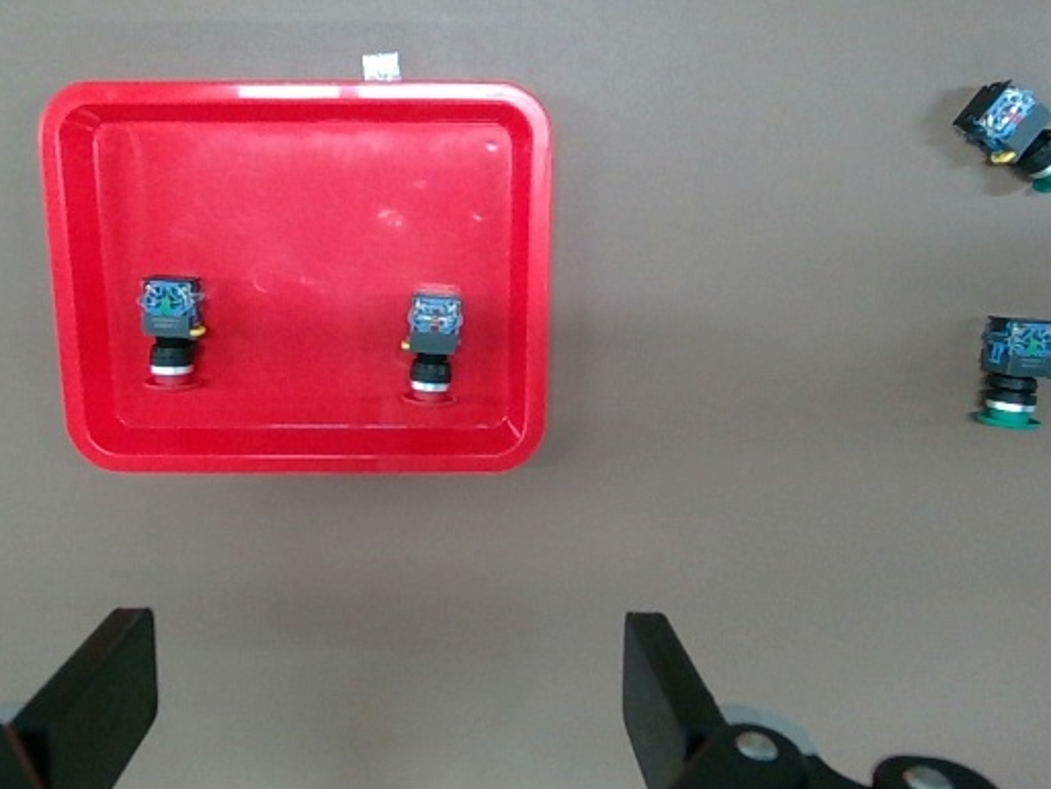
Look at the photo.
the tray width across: 33.0 cm.
